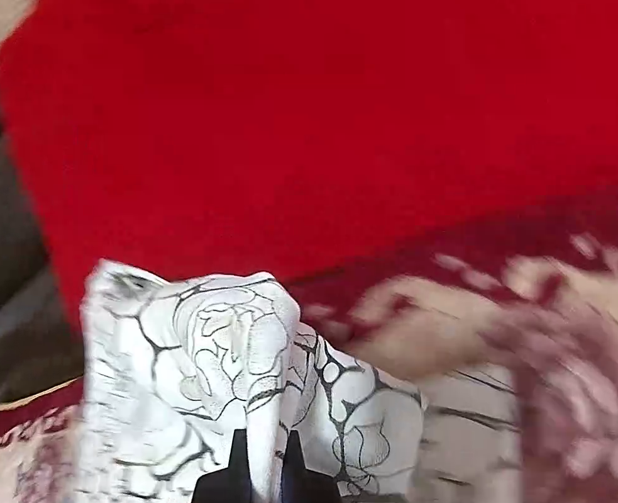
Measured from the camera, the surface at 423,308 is 9 inches away.
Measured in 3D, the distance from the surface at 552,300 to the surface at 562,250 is 2 inches.
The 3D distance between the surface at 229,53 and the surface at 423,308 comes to 11 inches.
